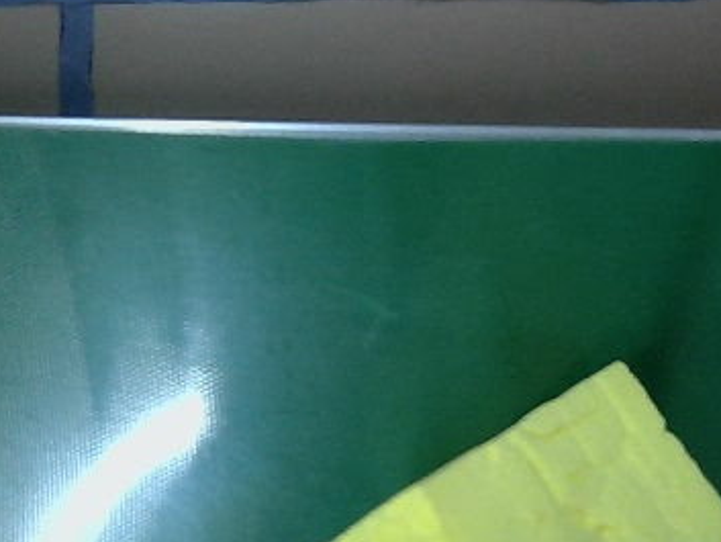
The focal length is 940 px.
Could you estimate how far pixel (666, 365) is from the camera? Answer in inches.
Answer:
It's roughly 6.1 in from the lens.
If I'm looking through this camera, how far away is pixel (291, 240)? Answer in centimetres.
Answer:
Roughly 16.9 cm from the viewpoint.
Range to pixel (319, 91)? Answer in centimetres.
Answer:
Roughly 24.0 cm from the viewpoint.
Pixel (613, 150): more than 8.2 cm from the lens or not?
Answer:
Yes
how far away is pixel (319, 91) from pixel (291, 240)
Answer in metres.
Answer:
About 0.081 m, straight-line.
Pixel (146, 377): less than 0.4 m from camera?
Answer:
Yes
